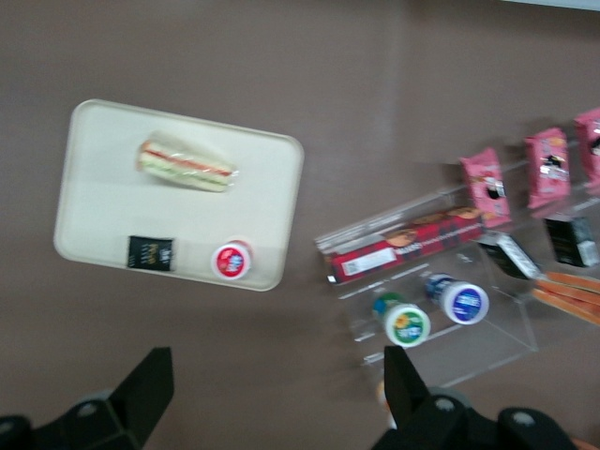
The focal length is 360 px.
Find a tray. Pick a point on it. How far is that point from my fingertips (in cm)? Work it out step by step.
Where the fingertips would meet: at (281, 349), depth: about 15.5 cm
Tray: at (103, 159), depth: about 59.6 cm
Ahead = object depth - fingertip depth = 59.6 - 15.5 = 44.1 cm
Right of the fingertips: about -32.3 cm
Down from the fingertips: about -16.3 cm
Total distance = sqrt(ahead^2 + right^2 + down^2) = sqrt(44.1^2 + (-32.3)^2 + (-16.3)^2) = 57.0 cm
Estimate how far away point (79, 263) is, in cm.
60.3
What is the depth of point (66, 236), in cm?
60.0
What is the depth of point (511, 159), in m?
0.64
